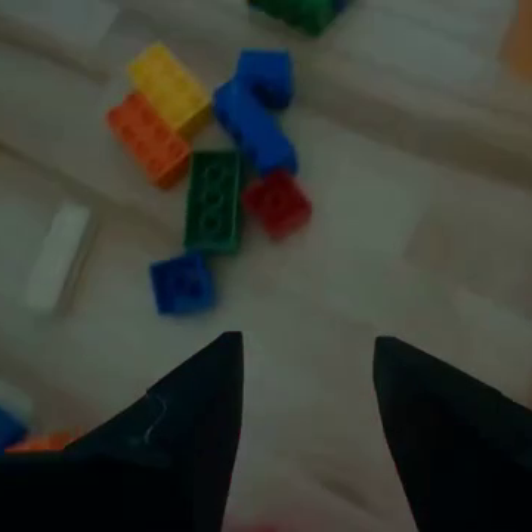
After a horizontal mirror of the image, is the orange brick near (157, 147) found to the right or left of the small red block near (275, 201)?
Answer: Right
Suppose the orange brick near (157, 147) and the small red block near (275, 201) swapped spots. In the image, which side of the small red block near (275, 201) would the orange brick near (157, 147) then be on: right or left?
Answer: Right
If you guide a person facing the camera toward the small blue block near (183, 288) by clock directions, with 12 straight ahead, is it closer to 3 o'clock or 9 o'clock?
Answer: 3 o'clock
